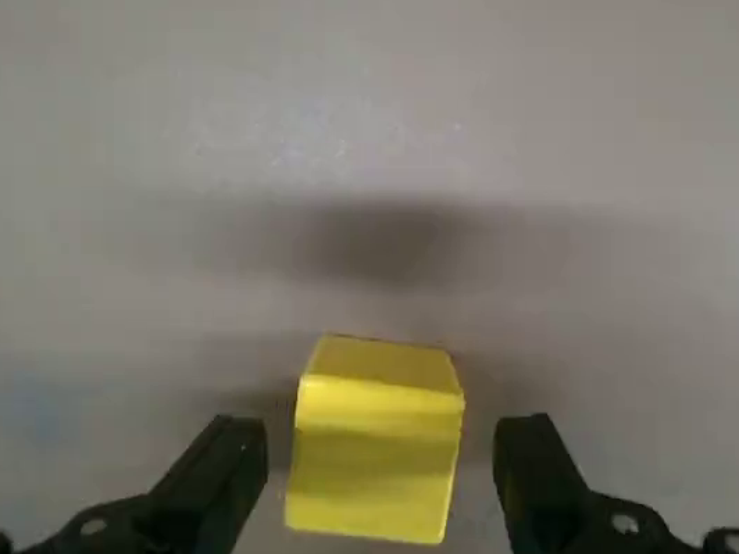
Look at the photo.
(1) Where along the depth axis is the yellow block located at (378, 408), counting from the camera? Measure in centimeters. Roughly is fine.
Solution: 16 centimeters
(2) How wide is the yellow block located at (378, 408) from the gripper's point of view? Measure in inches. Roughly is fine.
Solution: 2 inches
